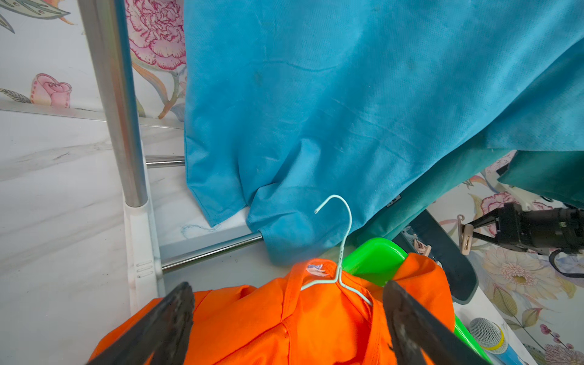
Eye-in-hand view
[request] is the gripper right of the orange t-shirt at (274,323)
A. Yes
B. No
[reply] A. Yes
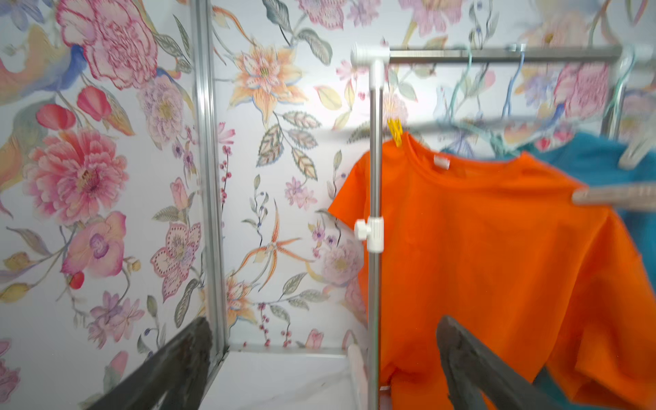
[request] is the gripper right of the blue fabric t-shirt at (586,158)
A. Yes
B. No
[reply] B. No
